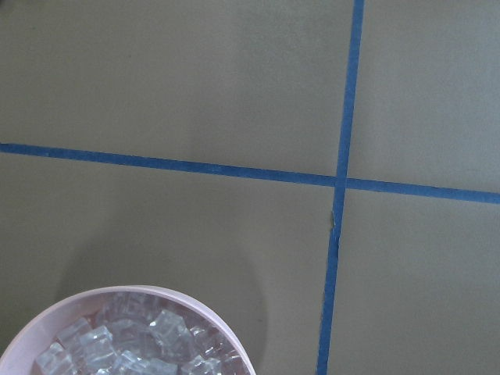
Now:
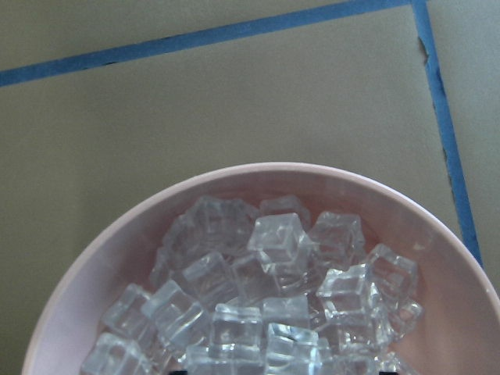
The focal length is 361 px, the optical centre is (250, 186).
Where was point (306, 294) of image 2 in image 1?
[177, 365]
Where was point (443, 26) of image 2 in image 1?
[352, 209]
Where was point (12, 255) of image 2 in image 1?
[23, 265]
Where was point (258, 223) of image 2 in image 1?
[162, 312]
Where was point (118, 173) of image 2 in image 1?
[104, 236]
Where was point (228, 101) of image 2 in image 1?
[189, 213]
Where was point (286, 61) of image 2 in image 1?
[236, 199]
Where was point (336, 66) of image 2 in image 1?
[268, 212]
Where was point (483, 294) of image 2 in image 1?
out of view
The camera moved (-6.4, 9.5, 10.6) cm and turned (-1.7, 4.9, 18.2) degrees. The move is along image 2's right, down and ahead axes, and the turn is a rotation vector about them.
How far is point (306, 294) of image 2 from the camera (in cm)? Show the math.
In image 1: (177, 365)
Lens distortion: small
With the camera's turn undone = (177, 365) rotated by (1.7, -4.9, -18.2) degrees = (205, 373)
Disparity in x = 205 - 306 = -101 px
Pixels from centre = 205 - 250 = -45 px
Depth = (focal length * move right - pixels from centre * move ahead) / disparity = (361 * (-6.4) - (-45) * 10.6) / (-101) = (-2310.4 - (-477)) / (-101) = -1833.4 / (-101) = 18.2 cm
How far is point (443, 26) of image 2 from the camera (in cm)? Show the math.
In image 1: (352, 209)
Lens distortion: small
With the camera's turn undone = (352, 209) rotated by (1.7, -4.9, -18.2) degrees = (320, 171)
Disparity in y = 171 - 26 = 145 px
Pixels from centre = 171 - 186 = -15 px
Depth = (focal length * move down - pixels from centre * move ahead) / disparity = (361 * 9.5 - (-15) * 10.6) / 145 = (3429.5 - (-159)) / 145 = 3588.5 / 145 = 24.7 cm
